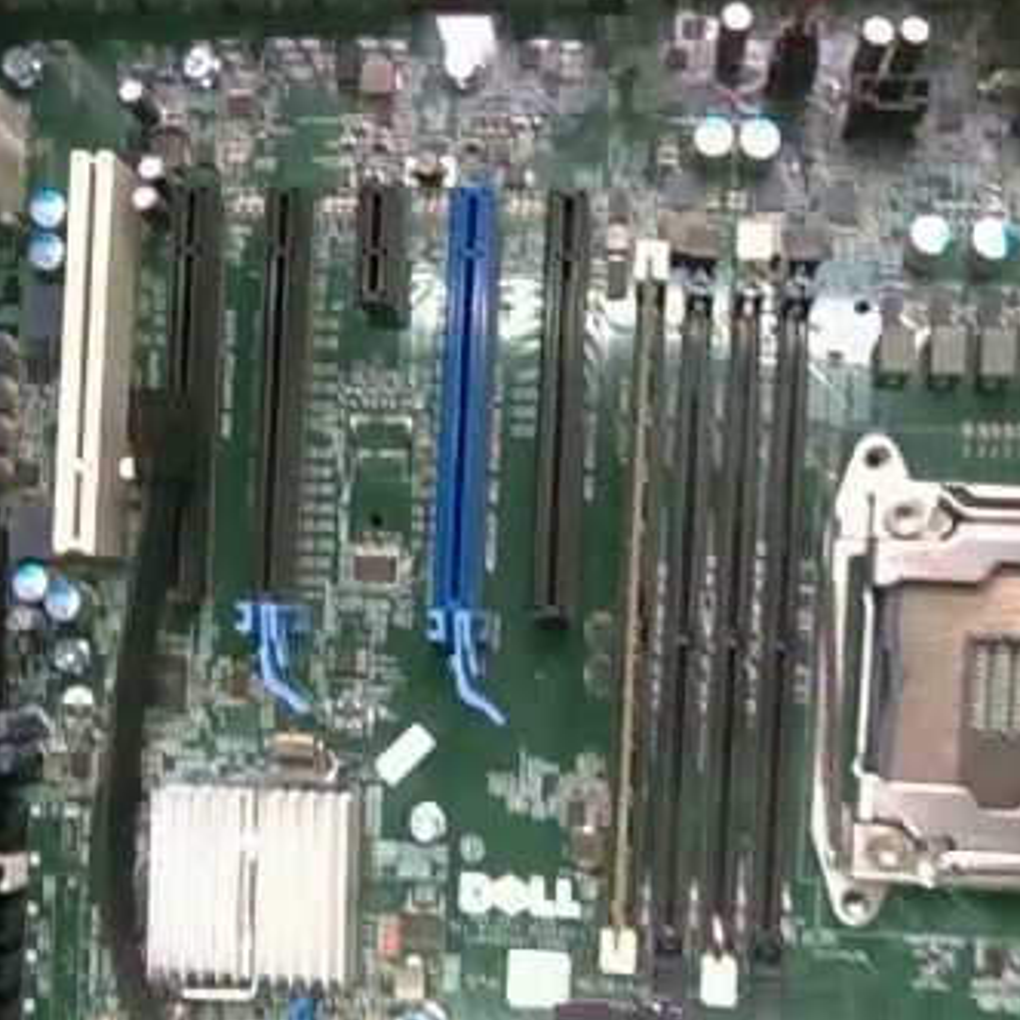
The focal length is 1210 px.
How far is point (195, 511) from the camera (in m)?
0.265
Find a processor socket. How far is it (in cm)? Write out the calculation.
Location: (1006, 640)
Edges: (996, 886), (1014, 487)
Size in the image = √((1014 - 996)² + (886 - 487)²) = 399 px
Actual size ≈ 8.4 cm
Distance = focal length · actual size / size in the image = 1210 · 8.4 / 399 = 25.5 cm
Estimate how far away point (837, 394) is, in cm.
25.9
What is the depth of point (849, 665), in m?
0.258
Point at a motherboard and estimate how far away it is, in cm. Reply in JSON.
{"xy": [815, 563], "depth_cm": 25.9}
